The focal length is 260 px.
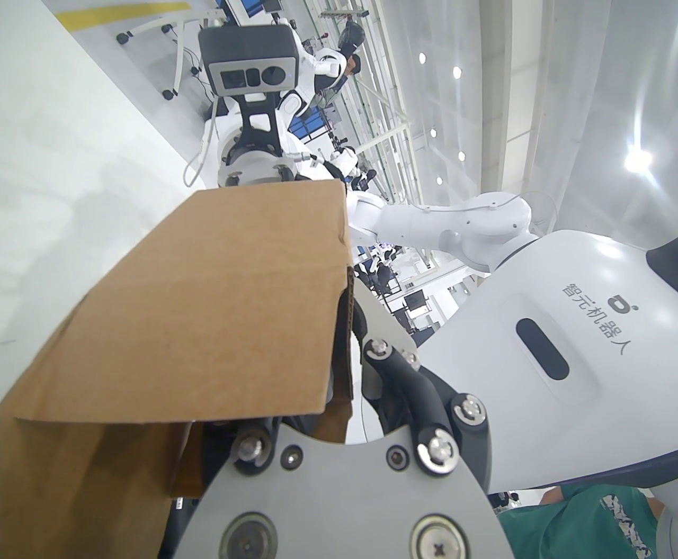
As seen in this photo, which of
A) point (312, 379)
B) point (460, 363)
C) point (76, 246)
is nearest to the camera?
point (312, 379)

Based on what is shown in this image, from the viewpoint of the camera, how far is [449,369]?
0.341 metres

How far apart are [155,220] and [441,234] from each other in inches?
18.64

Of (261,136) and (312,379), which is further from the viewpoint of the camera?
(261,136)

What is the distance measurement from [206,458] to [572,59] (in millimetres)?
5187

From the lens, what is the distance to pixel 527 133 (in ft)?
14.371

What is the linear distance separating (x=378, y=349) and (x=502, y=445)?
28.5cm

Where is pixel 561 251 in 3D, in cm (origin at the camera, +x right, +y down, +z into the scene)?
(26.1, -3.4, 29.6)

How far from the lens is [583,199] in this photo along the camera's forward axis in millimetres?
3853

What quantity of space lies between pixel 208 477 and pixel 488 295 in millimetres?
354

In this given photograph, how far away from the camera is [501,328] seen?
0.301 metres

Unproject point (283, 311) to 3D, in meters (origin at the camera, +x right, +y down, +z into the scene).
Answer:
(-0.018, 0.009, 0.073)

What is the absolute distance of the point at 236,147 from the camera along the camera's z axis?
10.17 inches

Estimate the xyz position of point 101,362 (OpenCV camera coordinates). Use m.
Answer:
(-0.064, 0.022, 0.063)

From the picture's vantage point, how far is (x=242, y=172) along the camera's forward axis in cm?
22.9

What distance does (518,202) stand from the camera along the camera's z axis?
0.401m

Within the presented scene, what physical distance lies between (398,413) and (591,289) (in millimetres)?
288

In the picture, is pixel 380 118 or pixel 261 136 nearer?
pixel 261 136

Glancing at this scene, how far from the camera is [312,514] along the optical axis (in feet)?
0.164

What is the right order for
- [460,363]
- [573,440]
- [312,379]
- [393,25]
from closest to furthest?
1. [312,379]
2. [573,440]
3. [460,363]
4. [393,25]

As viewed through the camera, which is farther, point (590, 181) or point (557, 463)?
point (590, 181)

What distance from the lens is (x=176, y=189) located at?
0.444 metres

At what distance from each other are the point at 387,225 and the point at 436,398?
1.492ft
